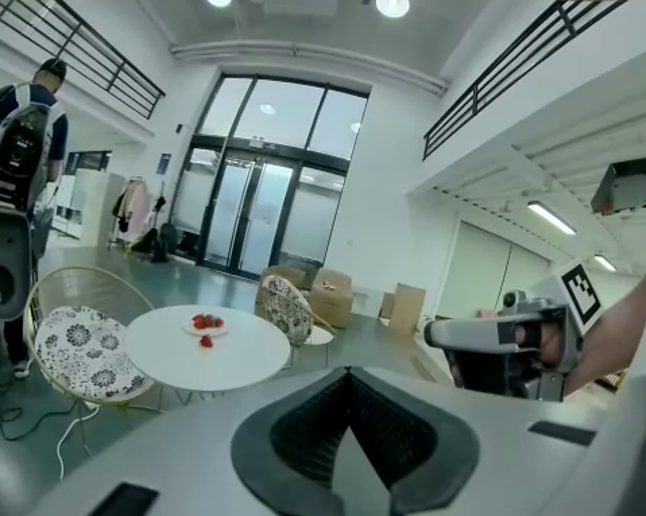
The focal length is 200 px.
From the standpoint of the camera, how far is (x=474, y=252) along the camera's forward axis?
3646 mm

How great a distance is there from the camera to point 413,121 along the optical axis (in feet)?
11.455

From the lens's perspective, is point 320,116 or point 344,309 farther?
point 320,116

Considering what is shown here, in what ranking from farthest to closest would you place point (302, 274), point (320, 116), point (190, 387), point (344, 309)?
point (320, 116), point (302, 274), point (344, 309), point (190, 387)

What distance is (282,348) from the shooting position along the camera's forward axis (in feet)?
2.007

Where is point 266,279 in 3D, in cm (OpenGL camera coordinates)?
(-30.4, -11.4, -107.7)

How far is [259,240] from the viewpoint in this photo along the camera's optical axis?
3.952 metres

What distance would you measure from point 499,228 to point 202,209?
6403mm

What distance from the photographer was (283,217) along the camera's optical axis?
3918 mm

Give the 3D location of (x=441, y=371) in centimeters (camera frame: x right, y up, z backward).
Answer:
(148.6, -144.2, -211.4)

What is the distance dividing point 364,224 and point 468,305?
9.443 feet

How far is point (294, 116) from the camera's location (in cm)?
380.7

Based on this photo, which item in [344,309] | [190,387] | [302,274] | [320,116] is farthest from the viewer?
[320,116]

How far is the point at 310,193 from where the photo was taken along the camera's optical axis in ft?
12.831

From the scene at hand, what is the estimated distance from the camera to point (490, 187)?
2.545 m

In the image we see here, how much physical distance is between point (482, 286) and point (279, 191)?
15.489ft

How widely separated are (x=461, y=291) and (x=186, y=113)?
6.998 m

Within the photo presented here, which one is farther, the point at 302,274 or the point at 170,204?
the point at 170,204

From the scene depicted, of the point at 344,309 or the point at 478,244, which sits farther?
the point at 478,244

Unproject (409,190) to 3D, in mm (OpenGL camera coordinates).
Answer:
(1562, 1259, -3463)

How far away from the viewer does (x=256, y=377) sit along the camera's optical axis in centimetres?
43.2

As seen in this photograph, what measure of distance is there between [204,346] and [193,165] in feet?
15.907

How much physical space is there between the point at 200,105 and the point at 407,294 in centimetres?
593.2
